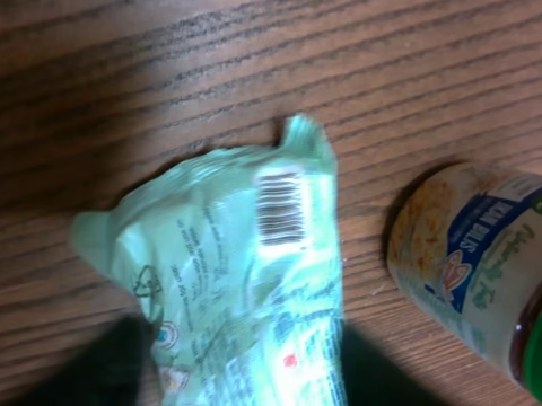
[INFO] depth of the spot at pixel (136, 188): 11.4 cm
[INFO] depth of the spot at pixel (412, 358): 19.7 cm
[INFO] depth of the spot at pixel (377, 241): 16.1 cm
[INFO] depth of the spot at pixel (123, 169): 11.2 cm
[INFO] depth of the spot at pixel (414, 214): 15.0 cm
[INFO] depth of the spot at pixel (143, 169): 11.4 cm
